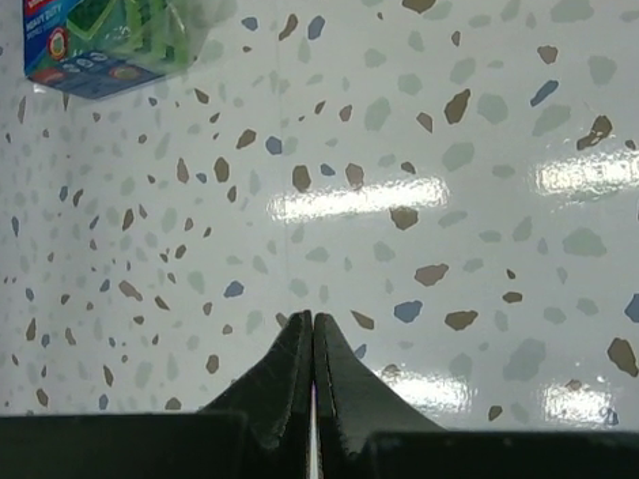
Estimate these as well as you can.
Give the depth of point (219, 22) relative to the camera. [inches]
Close to 15.7 inches.
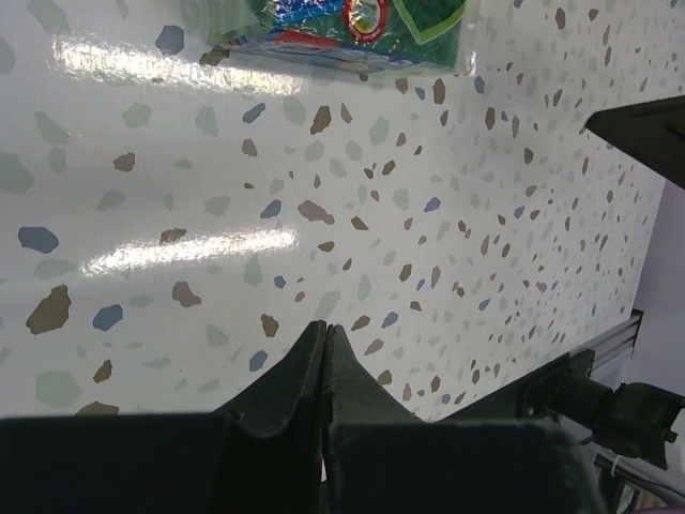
Give the depth of point (307, 239) relative to the camera. [inches]
Close to 11.1 inches.
